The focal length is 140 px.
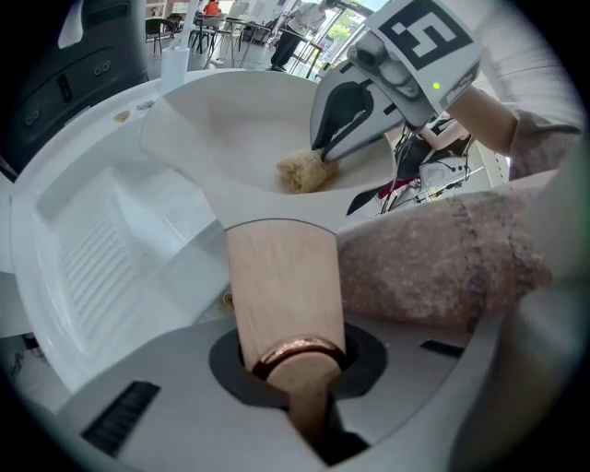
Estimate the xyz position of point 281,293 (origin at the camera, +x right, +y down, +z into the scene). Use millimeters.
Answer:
(-6, 24, 54)

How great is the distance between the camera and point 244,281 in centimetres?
5.9

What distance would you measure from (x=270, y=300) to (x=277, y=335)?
0.01 metres

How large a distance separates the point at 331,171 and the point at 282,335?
0.19m

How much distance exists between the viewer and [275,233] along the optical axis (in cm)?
6.1

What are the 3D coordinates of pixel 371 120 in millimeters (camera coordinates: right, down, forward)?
(76, -116, 106)

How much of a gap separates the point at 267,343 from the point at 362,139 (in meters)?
0.18

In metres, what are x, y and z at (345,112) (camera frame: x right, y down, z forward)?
(0.062, -0.151, 0.134)

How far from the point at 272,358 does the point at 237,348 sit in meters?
0.02

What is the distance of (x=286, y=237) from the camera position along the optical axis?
61 millimetres

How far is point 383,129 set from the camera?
10.5cm

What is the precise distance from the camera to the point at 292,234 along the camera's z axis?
0.06 m

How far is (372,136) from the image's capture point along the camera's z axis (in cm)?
11.5

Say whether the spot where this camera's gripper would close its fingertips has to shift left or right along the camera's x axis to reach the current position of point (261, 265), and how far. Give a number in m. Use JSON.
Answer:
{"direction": "left", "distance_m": 0.023}

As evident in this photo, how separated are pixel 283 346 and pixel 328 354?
0.072 feet

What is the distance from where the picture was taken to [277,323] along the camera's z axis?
0.168 feet

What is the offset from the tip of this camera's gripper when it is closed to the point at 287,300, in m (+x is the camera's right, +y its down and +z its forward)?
(-0.011, -0.027, -0.056)

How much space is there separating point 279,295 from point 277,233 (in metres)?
0.03

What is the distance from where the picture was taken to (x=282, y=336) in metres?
0.05

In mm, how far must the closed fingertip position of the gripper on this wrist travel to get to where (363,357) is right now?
66

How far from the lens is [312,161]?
0.15 m
